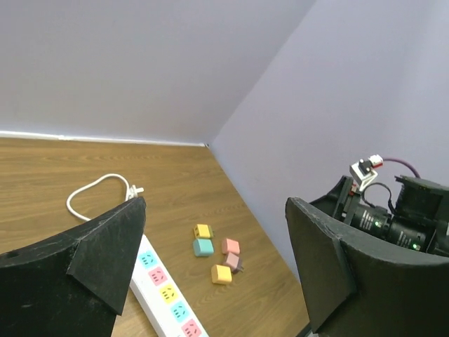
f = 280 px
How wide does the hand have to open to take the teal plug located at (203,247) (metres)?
Around 0.051 metres, I'd say.

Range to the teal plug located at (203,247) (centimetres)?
Roughly 70.6 centimetres from the viewpoint.

